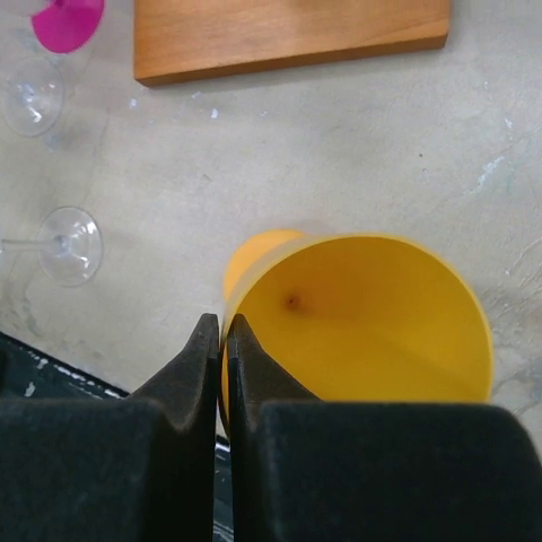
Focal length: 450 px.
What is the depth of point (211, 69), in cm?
31.1
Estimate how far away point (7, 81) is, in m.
0.39
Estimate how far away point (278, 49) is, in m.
0.29
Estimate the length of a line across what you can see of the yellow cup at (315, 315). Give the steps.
Real span ≈ 8.5 cm
Opposite edges: (224, 314), (484, 317)
Apparent span = √((484 - 224)² + (317 - 314)²) = 260 px
